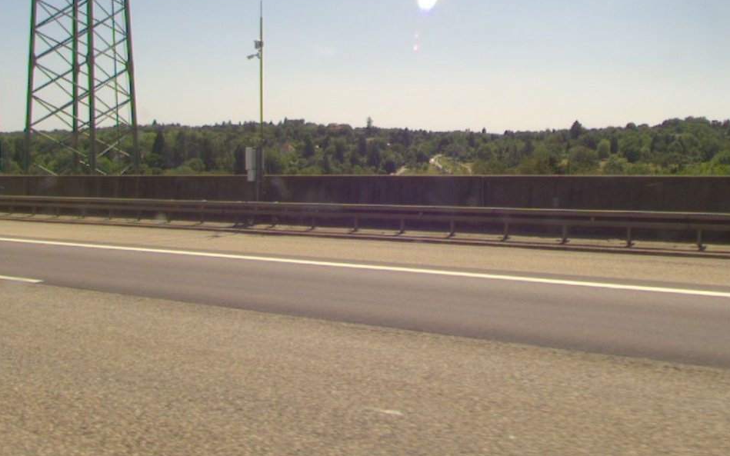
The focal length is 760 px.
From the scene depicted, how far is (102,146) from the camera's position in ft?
223

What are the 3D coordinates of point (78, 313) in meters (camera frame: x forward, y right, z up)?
(8.51, -3.14, -0.89)

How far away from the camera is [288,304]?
29.7 ft

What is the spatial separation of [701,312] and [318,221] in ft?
43.0

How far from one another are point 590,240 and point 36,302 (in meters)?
10.9

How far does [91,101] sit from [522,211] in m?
52.4

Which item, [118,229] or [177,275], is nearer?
[177,275]

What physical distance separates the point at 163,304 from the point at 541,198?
401 inches

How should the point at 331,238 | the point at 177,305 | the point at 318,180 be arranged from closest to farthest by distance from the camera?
the point at 177,305 < the point at 331,238 < the point at 318,180

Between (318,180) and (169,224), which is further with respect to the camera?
(169,224)

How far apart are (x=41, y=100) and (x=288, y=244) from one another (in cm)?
5407

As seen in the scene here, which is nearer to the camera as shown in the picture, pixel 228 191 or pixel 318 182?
pixel 318 182

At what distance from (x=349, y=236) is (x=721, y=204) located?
806cm

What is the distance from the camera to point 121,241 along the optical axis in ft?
58.2

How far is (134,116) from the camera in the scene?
218 ft

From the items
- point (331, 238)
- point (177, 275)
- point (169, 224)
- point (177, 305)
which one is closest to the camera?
point (177, 305)

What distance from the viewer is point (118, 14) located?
63.8 meters

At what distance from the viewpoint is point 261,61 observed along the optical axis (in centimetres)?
2065

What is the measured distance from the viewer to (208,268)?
40.9 ft

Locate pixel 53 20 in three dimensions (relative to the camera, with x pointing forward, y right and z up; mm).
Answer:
(61596, -25362, 16334)

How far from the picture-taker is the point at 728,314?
8.20 metres

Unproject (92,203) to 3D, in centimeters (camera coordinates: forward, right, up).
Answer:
(2395, -850, 76)

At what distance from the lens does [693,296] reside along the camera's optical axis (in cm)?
955
